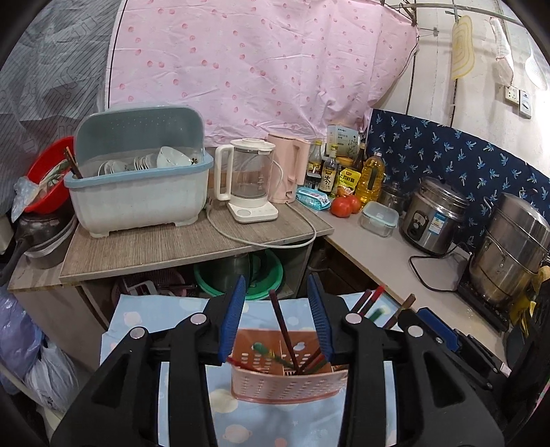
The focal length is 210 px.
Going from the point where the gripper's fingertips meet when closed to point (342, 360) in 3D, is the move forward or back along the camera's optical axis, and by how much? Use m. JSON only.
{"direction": "back", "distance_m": 0.067}

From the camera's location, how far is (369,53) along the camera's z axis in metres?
0.729

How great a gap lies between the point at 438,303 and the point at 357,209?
51.7 cm

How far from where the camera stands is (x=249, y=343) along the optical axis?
23.7cm

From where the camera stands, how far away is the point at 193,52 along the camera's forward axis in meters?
0.483

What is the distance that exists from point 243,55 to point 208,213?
0.577m

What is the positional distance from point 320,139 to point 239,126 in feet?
1.472

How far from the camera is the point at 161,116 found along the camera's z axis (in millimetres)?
486

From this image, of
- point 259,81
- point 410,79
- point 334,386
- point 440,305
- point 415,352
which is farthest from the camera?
point 410,79

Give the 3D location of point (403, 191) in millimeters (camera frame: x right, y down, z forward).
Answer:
(701, -177, 1001)

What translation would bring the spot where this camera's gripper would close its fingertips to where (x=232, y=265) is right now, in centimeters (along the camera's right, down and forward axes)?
(-14.7, 10.9, 57.8)

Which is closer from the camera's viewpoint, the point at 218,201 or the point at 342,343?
the point at 342,343

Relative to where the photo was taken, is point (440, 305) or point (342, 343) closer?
point (342, 343)

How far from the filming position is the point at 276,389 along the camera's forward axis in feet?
0.700

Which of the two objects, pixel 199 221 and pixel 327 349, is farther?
pixel 199 221

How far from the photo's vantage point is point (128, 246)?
42.5 cm

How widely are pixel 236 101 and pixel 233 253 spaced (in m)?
0.541

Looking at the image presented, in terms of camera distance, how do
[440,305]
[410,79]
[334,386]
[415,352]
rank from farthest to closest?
[410,79] → [440,305] → [334,386] → [415,352]

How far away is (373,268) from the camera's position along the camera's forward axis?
1.836 feet

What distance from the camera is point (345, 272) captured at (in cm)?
76.8

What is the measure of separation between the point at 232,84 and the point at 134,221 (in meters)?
0.557

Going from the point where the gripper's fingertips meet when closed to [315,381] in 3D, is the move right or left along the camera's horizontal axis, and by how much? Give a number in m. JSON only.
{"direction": "right", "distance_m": 0.049}

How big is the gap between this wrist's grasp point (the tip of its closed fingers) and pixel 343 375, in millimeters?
186

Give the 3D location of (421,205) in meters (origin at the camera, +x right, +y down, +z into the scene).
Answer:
(0.535, -0.066, 0.643)

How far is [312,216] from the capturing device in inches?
28.49

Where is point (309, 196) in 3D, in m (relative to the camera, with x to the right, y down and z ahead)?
(0.139, -0.109, 0.851)

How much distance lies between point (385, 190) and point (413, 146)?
0.298 meters
